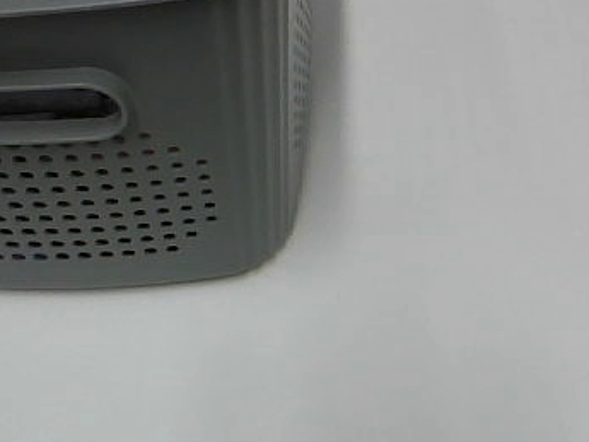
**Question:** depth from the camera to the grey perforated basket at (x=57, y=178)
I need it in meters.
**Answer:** About 0.350 meters

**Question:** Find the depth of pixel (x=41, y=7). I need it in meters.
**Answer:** About 0.270 meters

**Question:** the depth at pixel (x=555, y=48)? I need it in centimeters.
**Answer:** About 53.6 centimeters

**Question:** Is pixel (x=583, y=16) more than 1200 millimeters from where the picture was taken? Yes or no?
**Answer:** No

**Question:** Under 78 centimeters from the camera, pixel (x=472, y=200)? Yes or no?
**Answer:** Yes

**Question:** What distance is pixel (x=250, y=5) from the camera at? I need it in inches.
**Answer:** About 11.5 inches

